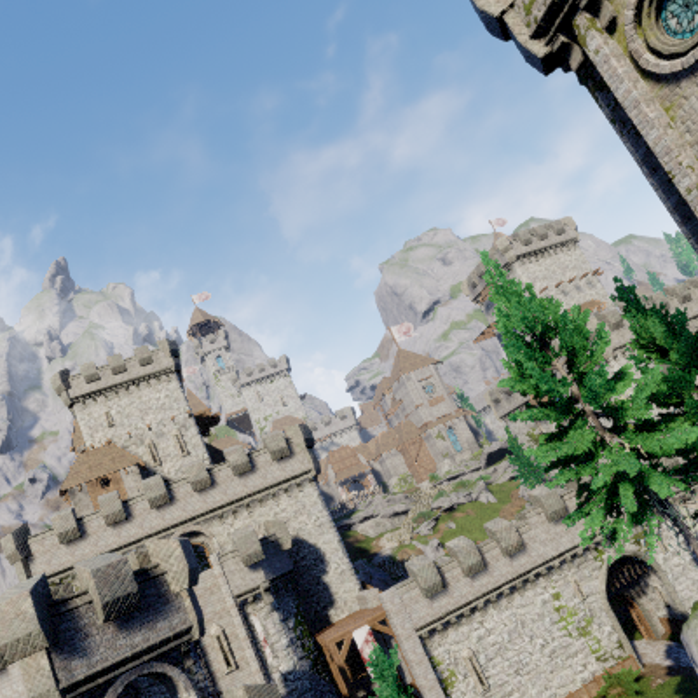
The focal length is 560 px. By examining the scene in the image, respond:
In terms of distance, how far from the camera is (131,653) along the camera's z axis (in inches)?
678

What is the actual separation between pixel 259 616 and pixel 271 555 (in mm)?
3744

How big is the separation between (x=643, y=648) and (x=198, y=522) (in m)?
31.7

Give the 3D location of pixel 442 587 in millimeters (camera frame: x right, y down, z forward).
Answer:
(5542, 14493, 32498)

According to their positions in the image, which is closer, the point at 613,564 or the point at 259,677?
the point at 259,677

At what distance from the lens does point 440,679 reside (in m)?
31.0

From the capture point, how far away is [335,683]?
34.0 m

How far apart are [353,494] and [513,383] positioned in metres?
60.8

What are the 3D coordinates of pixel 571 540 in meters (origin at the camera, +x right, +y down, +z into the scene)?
(14.41, 12.69, 36.08)

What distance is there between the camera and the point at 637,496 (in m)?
17.3

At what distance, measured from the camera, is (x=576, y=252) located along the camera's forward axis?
238 feet

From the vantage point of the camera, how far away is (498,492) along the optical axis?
7251cm

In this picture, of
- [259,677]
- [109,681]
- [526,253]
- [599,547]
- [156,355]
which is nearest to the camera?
[109,681]

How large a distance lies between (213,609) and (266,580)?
11.6 ft

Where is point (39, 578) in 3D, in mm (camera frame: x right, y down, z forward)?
(-10022, 7457, 16746)

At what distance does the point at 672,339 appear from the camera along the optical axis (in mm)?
21210

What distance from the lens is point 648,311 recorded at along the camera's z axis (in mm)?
21637

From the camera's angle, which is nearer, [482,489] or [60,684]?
[60,684]

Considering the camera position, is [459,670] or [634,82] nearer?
[634,82]

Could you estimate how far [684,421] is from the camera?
67.7ft

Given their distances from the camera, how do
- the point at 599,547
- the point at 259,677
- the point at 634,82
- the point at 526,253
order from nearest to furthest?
1. the point at 634,82
2. the point at 259,677
3. the point at 599,547
4. the point at 526,253

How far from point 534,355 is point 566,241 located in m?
58.8

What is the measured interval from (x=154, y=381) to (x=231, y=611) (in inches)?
1084
